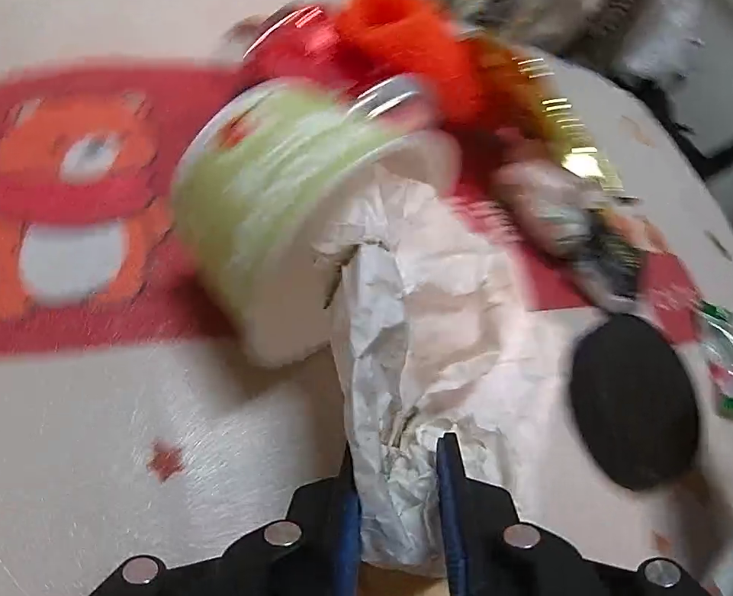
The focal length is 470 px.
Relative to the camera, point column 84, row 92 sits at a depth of 20.2cm.
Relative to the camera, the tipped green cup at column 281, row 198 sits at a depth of 10.7cm.
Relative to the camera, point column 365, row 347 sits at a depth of 10.6cm.
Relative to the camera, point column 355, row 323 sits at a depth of 10.7cm.
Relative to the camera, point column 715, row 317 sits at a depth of 28.7cm.
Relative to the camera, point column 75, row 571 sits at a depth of 10.3cm.
